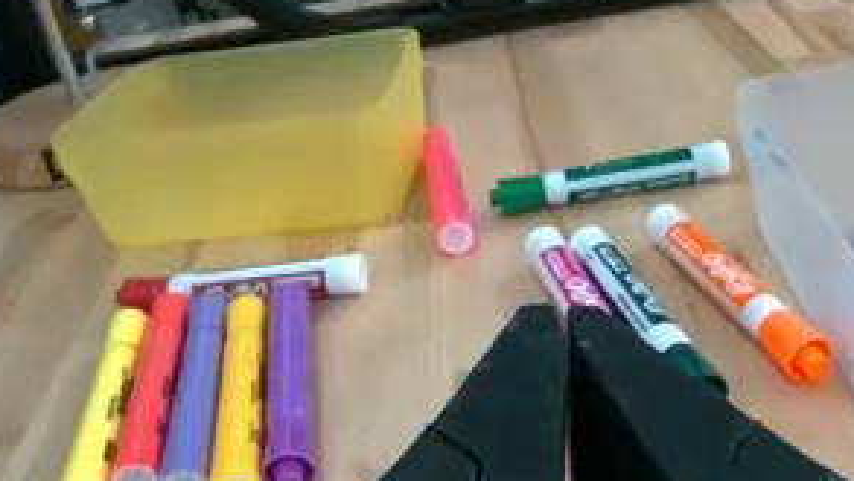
Question: Someone faces the lens and wants the green marker seen at (657, 170). Starting from the green cap seen at (523, 190), which way should they reach, their right or left?
Answer: Left.

Question: If the green marker seen at (657, 170) tows the green cap seen at (523, 190) behind it, which way is the pair heading in the image, left or right?
Answer: Right.

